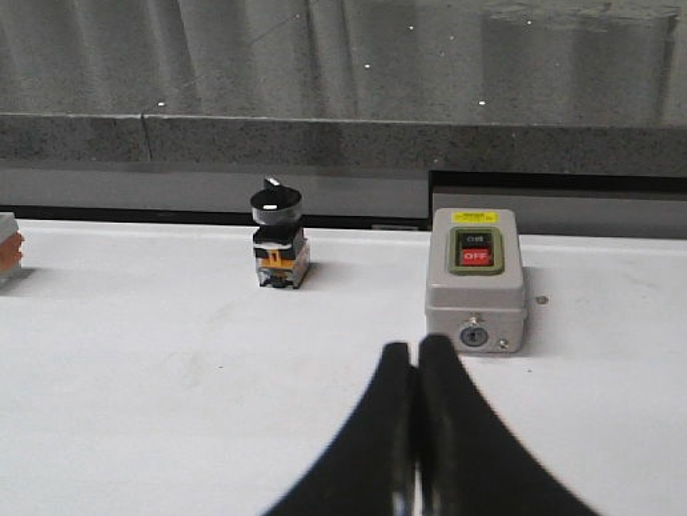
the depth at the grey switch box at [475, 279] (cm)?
The grey switch box at [475, 279] sits about 38.2 centimetres away.
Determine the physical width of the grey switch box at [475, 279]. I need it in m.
It measures about 0.055 metres.
